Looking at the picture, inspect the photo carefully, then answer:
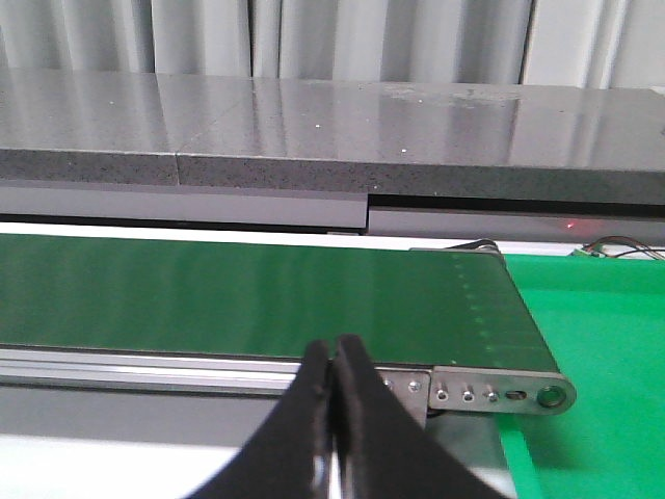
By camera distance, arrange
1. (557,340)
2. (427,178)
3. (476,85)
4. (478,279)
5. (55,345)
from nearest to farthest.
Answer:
1. (55,345)
2. (478,279)
3. (557,340)
4. (427,178)
5. (476,85)

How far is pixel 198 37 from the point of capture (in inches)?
47.06

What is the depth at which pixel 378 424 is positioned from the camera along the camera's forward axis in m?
0.078

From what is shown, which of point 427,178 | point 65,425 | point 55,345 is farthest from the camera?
point 427,178

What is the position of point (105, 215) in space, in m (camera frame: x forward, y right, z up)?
(0.635, -0.276, 0.027)

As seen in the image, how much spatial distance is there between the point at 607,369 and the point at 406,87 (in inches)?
30.12

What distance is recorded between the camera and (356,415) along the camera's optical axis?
81 millimetres

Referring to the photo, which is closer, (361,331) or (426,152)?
(361,331)

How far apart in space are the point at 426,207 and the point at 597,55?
755 millimetres

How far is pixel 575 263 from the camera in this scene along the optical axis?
0.502 meters

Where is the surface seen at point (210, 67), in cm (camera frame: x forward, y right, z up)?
(119.5, -27.6, 39.6)

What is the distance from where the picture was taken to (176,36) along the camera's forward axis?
3.885 feet

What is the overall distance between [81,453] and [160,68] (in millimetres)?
1052

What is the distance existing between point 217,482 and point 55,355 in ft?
0.945

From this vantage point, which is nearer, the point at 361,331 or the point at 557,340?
the point at 361,331

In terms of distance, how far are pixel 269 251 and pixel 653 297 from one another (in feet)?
1.224

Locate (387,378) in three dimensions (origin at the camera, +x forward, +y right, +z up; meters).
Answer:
(0.301, 0.034, -0.083)

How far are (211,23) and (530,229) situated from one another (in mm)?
871

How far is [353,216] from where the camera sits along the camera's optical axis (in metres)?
0.621

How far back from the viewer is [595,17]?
107.0cm

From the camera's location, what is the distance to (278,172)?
1.924ft

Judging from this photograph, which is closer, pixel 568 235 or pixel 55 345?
pixel 55 345

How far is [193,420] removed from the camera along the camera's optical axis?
352mm
